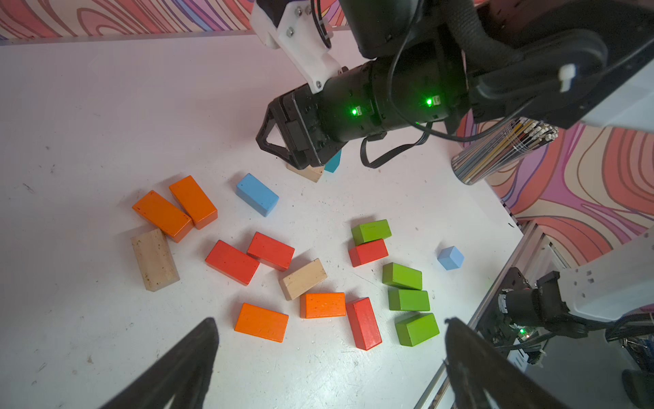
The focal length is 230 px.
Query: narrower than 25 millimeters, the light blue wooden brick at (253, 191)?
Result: No.
